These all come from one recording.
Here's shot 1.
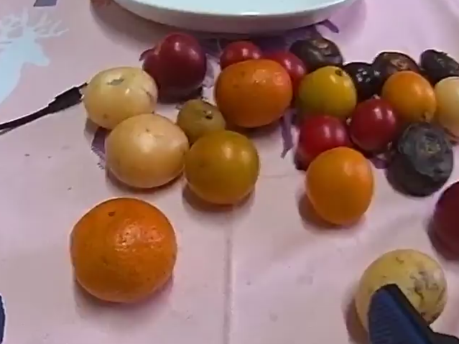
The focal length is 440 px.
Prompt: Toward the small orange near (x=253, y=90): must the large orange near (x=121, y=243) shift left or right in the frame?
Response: right

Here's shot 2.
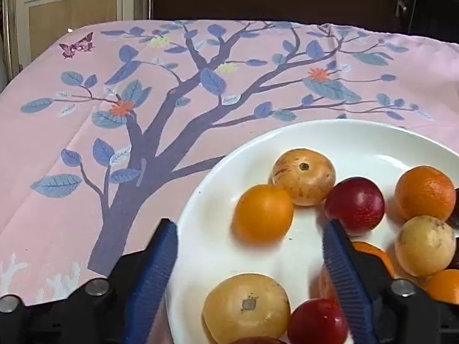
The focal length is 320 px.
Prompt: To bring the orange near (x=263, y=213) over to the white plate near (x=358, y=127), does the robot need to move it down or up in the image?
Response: up

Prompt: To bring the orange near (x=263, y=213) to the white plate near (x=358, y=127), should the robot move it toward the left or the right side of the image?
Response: right

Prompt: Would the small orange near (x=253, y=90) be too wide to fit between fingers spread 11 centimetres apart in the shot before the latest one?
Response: no

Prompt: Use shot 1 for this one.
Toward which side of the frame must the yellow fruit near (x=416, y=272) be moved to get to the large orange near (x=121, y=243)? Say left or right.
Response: left

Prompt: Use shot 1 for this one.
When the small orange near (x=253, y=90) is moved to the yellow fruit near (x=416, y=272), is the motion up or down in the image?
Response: down

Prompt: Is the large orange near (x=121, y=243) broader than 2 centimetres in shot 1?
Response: yes

